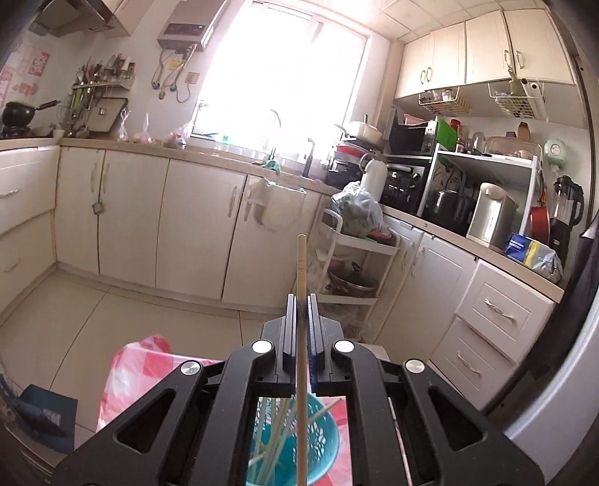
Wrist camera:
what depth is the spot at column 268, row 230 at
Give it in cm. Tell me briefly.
Approximately 109.0 cm.
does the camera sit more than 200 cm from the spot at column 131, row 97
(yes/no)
no
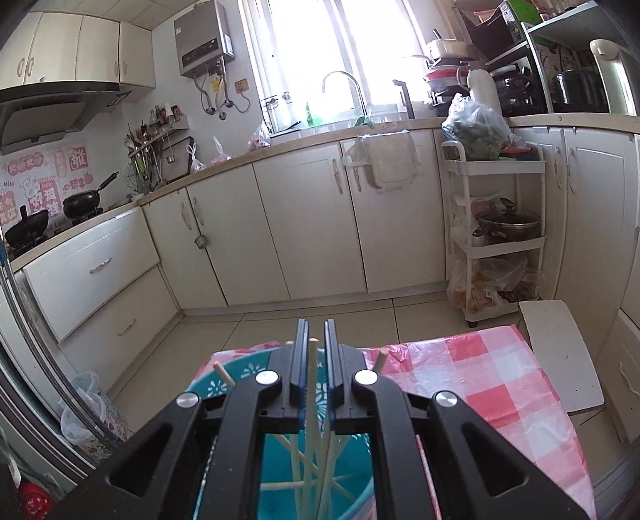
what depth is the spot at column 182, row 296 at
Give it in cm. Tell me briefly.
Approximately 134.6 cm.
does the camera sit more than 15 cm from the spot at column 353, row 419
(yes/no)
no
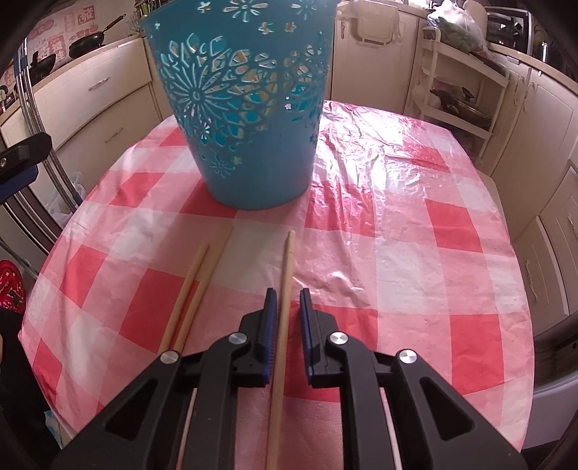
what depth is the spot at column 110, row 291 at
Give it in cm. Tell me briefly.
Approximately 13.0 cm.
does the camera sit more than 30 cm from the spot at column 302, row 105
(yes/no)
no
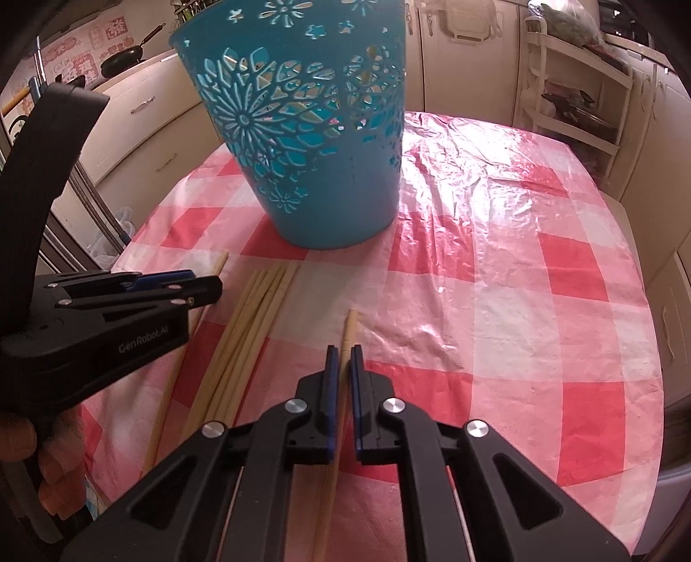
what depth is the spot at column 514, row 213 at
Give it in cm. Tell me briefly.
Approximately 17.2 cm.
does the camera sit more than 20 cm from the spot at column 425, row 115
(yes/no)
yes
